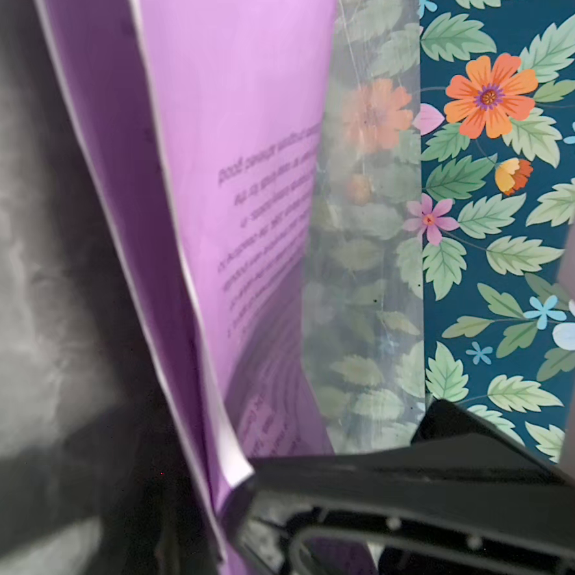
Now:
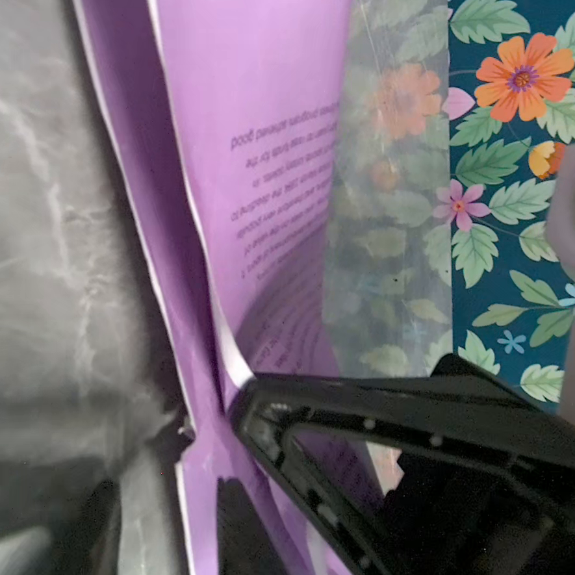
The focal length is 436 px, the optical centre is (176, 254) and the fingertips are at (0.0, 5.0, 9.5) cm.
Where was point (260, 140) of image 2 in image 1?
[249, 170]
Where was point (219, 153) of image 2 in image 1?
[206, 188]
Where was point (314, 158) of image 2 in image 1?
[298, 186]
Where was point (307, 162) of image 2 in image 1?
[292, 191]
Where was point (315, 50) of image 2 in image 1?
[304, 61]
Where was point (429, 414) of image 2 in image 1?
[459, 507]
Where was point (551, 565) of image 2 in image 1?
out of view
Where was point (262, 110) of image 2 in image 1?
[252, 133]
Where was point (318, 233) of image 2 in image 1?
[299, 264]
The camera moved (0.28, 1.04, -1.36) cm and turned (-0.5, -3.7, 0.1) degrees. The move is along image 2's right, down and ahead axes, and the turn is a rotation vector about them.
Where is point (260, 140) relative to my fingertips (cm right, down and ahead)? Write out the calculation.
Match in image 1: (249, 170)
Lens distortion: small, but non-square pixels can throw off triangulation
Depth by eye: about 11.4 cm
Right of the camera: about 2.2 cm
Down from the camera: about -2.8 cm
From the fingertips = (right, down, depth) - fingertips = (2.2, -2.8, 11.4) - (0.0, 5.0, 9.5) = (2.2, -7.8, 1.9) cm
Between the fingers? no
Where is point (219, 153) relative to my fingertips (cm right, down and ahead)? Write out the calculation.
Match in image 1: (206, 188)
Lens distortion: small, but non-square pixels can throw off triangulation
Depth by eye: about 10.5 cm
Right of the camera = (x - centre x) * depth / focal length = (219 - 176) * 10.5 / 436 = 1.0 cm
Down from the camera = (y - centre y) * depth / focal length = (153 - 254) * 10.5 / 436 = -2.4 cm
From the fingertips = (right, down, depth) - fingertips = (1.0, -2.4, 10.5) - (0.0, 5.0, 9.5) = (1.0, -7.4, 1.0) cm
Between the fingers? no
